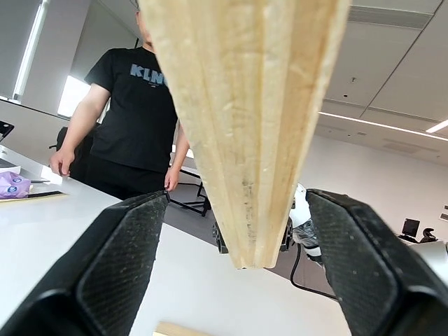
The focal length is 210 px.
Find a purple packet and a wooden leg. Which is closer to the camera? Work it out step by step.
Purple packet: at (15, 185), depth ≈ 60.1 cm
Wooden leg: at (246, 64), depth ≈ 5.2 cm
Depths: 5.2 < 60.1
Answer: wooden leg
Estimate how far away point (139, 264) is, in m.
0.075
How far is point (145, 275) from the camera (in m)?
0.081
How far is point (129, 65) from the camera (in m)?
0.975
